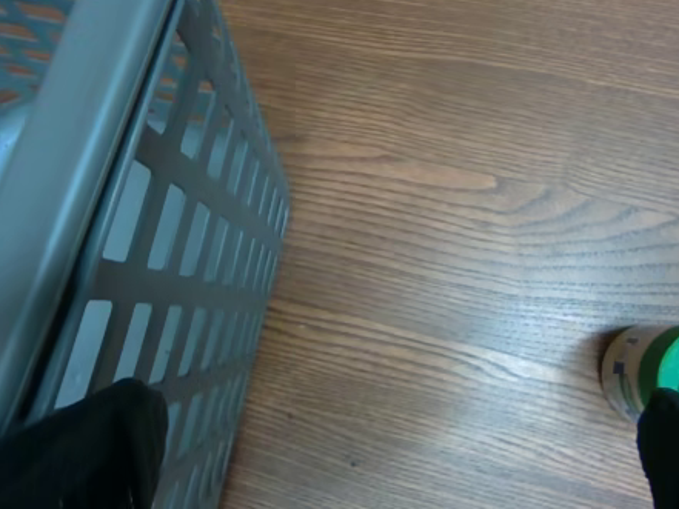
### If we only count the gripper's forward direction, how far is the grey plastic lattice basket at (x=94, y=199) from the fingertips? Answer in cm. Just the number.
0.7

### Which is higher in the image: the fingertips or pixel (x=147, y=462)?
the fingertips

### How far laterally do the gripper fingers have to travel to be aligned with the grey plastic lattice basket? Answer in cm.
left 5.0

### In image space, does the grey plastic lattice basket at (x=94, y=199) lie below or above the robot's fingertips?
above

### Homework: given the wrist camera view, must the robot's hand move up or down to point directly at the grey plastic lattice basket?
up

